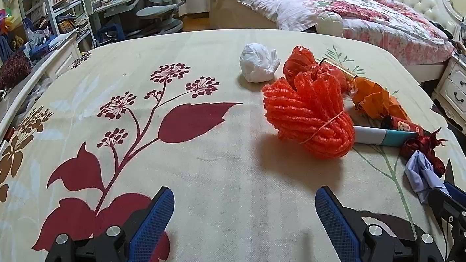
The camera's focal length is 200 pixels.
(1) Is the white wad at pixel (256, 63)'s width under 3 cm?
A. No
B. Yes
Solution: A. No
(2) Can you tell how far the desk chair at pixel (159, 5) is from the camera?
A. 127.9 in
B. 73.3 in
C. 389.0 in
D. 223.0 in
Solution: B. 73.3 in
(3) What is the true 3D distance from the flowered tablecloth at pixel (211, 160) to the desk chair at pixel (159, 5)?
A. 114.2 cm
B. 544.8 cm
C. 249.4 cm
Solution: C. 249.4 cm
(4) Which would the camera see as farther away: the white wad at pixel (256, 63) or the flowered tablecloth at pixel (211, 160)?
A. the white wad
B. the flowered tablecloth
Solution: A. the white wad
